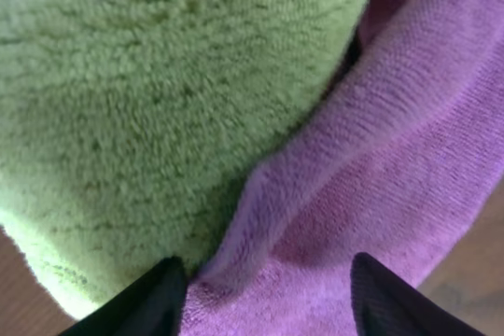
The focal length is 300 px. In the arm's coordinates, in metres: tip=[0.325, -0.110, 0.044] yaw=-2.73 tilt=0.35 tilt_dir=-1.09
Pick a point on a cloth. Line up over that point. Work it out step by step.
Cloth: at (375, 186)
Where the gripper would land: (267, 229)
Offset right in the picture ≈ 0.041 m
Offset up in the picture ≈ 0.027 m
Picture right, in the arm's axes = (cos(yaw), sin(yaw)) = (cos(-2.73), sin(-2.73)) = (-0.916, -0.400)
Picture up, in the arm's axes = (-sin(yaw), cos(yaw)) = (0.400, -0.916)
Move = offset right × picture right + offset up × picture up = 0.041 × (-0.916, -0.400) + 0.027 × (0.400, -0.916) = (-0.027, -0.041) m
Goal = tip + move = (0.325, -0.110) + (-0.027, -0.041) = (0.298, -0.151) m
Distance to move = √((-0.027)² + (-0.041)²) = 0.049 m
Lined up to begin with (within 0.02 m)? 0.049 ≥ 0.02, so no
